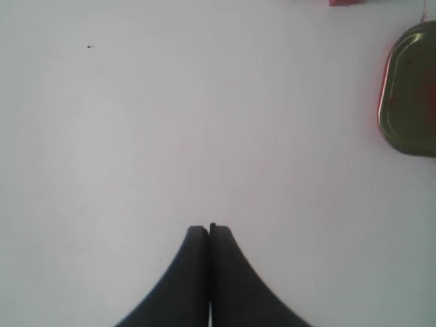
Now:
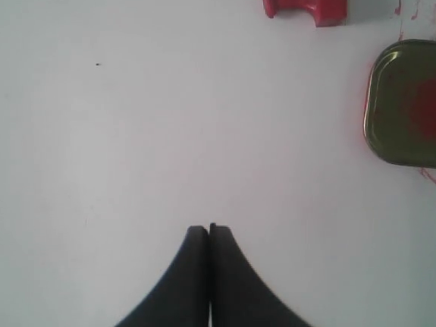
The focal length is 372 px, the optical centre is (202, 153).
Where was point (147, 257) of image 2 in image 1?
[150, 249]
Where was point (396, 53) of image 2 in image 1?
[417, 35]
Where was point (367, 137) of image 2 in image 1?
[381, 127]
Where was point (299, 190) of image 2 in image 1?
[307, 182]
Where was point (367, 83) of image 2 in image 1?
[384, 68]
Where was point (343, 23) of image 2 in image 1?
[360, 2]
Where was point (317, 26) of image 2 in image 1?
[331, 5]
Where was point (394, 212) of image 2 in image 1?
[407, 205]
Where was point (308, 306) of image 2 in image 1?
[314, 298]
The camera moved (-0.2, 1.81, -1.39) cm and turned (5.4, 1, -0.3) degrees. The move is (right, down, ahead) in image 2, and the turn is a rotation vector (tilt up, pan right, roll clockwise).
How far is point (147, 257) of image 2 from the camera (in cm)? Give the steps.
Same point in image 1: (150, 249)
Lens distortion: small
With the camera's turn undone = (150, 249) rotated by (-5.4, -1, 0.3) degrees = (141, 287)
Disparity in y = 287 - 257 = 30 px
Pixels from centre = 287 - 153 = 134 px
Depth = (focal length × move down - pixels from centre × move ahead) / disparity = (372 × 1.81 - 134 × (-1.39)) / 30 = (673.32 - (-186.26)) / 30 = 859.58 / 30 = 28.7 cm
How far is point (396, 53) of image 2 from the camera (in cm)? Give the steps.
Same point in image 1: (417, 35)
Lens distortion: small
With the camera's turn undone = (417, 35) rotated by (-5.4, -1, 0.3) degrees = (404, 75)
Disparity in y = 75 - 53 = 22 px
Pixels from centre = 75 - 153 = -78 px
Depth = (focal length × move down - pixels from centre × move ahead) / disparity = (372 × 1.81 - (-78) × (-1.39)) / 22 = (673.32 - 108.42) / 22 = 564.9 / 22 = 25.7 cm
